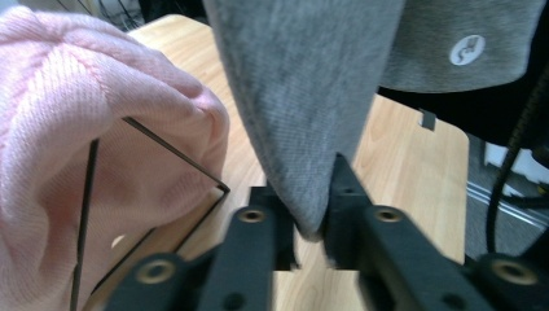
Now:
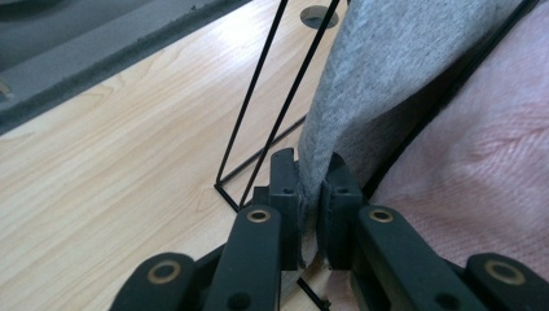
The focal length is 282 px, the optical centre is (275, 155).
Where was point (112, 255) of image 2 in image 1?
out of view
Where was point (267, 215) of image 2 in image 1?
on the gripper
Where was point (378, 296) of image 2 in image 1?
on the gripper
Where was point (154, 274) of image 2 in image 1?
on the gripper
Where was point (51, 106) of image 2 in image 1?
out of view
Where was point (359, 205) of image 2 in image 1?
on the gripper
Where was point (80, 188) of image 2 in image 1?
out of view
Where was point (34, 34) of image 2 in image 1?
out of view
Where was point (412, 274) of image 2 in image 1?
on the gripper
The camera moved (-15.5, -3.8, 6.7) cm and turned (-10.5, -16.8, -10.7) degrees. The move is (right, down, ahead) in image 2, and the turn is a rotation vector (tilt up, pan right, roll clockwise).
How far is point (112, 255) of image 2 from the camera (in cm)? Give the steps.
In image 1: out of view, so can't triangulate
Depth by eye ≈ 21.2 cm
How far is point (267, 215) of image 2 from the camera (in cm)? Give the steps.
In image 1: it moves with the camera, so can't triangulate
Depth by eye ≈ 7.2 cm
